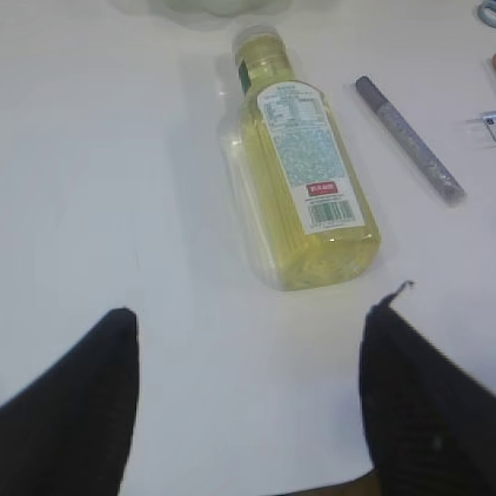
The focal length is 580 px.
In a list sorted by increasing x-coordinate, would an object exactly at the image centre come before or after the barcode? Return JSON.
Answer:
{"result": "before"}
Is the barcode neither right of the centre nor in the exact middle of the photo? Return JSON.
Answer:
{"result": "no"}
